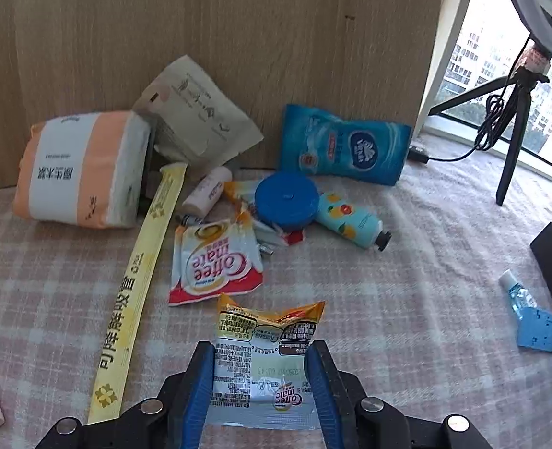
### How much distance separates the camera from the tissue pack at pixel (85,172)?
17.1 centimeters

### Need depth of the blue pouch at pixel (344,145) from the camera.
25.6 centimeters

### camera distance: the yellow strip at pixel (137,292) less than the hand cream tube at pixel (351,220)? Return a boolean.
true

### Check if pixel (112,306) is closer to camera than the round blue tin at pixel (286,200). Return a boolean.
true

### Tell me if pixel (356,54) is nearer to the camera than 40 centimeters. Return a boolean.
true

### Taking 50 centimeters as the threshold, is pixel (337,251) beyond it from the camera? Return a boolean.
false

